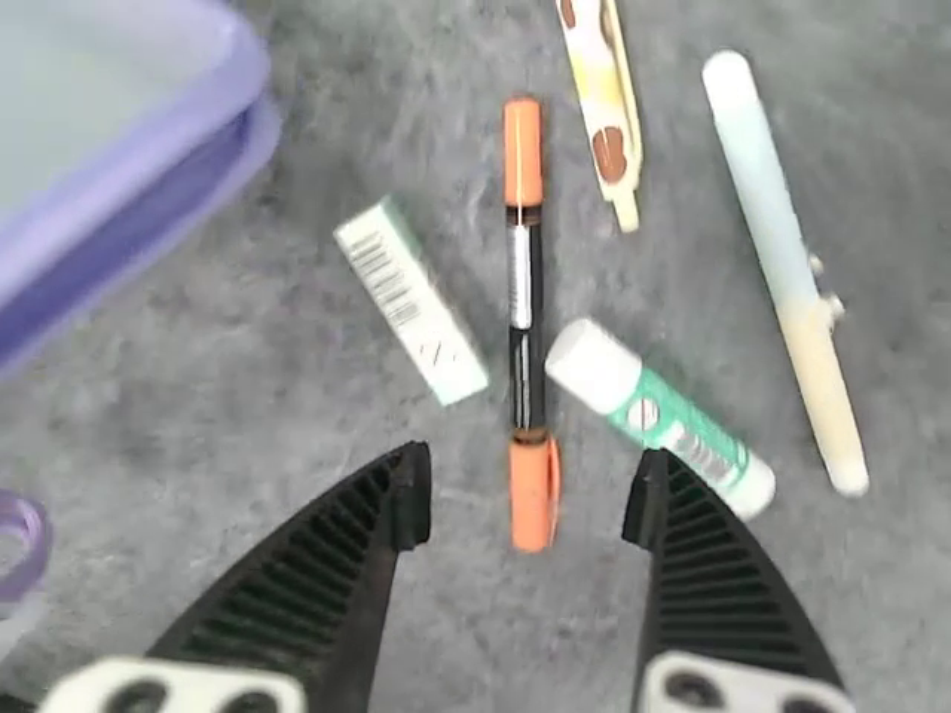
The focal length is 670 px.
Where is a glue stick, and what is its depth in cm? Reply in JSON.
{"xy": [657, 415], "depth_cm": 20.8}
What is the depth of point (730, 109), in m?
0.190
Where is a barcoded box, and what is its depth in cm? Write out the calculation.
Location: (410, 303)
Edges: (360, 214), (470, 394)
Apparent size = sqrt((470 - 360)^2 + (394 - 214)^2) = 211 px
Real size: about 6.2 cm
Distance from the camera = focal length * real size / apparent size = 670 * 6.2 / 211 = 19.7 cm
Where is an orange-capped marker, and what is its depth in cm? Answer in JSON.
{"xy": [517, 296], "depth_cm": 20.8}
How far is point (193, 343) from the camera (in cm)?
21.5
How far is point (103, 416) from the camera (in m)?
0.223
